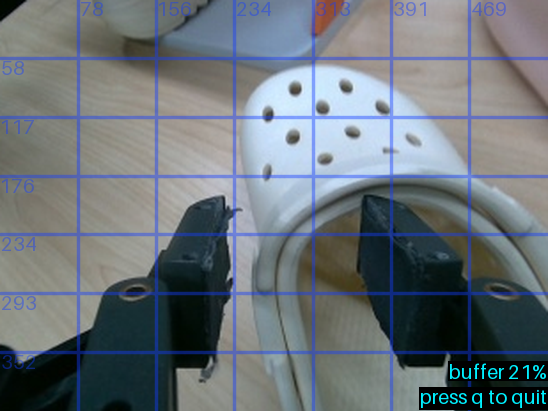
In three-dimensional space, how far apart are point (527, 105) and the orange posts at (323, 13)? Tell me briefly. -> roughly 14.8 centimetres
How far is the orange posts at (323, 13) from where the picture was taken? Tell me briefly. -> About 28.0 centimetres.
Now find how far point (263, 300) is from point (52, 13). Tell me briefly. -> Just about 53.4 centimetres.
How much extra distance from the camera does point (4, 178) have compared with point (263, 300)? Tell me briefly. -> Just about 21.1 centimetres.
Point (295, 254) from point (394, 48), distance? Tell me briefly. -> Best guess: 22.5 centimetres.
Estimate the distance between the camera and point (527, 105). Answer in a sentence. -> It's roughly 22.4 centimetres from the lens.
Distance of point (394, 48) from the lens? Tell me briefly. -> Approximately 27.8 centimetres.
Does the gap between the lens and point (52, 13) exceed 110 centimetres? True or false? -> False
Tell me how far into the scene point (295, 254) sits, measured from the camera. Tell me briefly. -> Approximately 11.1 centimetres.
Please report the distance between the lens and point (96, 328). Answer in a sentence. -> I'd estimate 5.9 centimetres.
